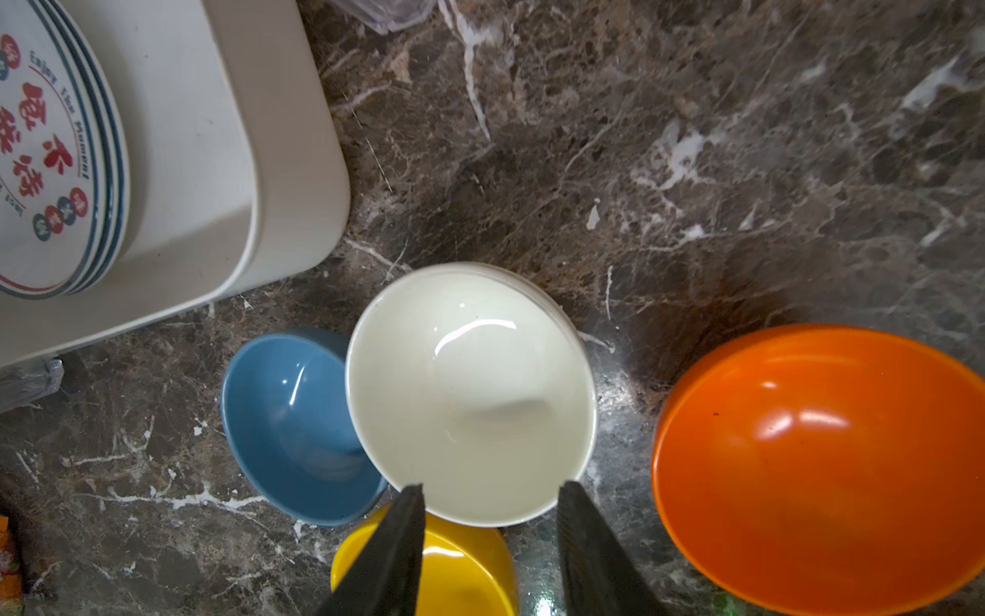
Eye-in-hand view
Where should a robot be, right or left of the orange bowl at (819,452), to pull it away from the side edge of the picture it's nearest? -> left
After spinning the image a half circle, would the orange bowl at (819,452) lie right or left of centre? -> left
